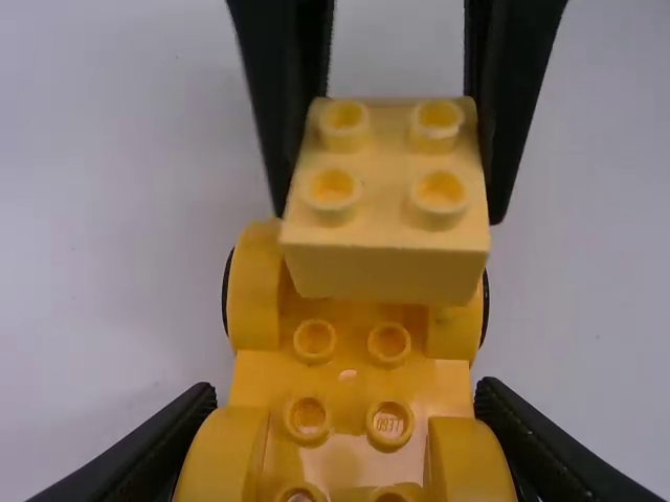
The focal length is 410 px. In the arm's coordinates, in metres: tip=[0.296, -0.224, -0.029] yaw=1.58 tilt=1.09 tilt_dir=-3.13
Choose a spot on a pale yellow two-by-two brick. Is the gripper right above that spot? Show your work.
Pale yellow two-by-two brick: pixel (385, 251)
Going straight down, the gripper lands at: (346, 403)
Offset right in the image ≈ 0.007 m
Offset up in the image ≈ 0.008 m
Image right, in the arm's axes = (cos(yaw), sin(yaw)) = (cos(1.58), sin(1.58)) = (-0.009, 1.000)
Image up, in the arm's axes = (-sin(yaw), cos(yaw)) = (-1.000, -0.009)
Move = offset right · image right + offset up · image up = 0.007 · (-0.009, 1.000) + 0.008 · (-1.000, -0.009) = (-0.008, 0.007) m
Target = tip + move = (0.296, -0.224) + (-0.008, 0.007) = (0.288, -0.217) m
Distance to move = √((-0.008)² + 0.007²) = 0.011 m
Lined up (within 0.02 m)? 0.011 < 0.02, so yes
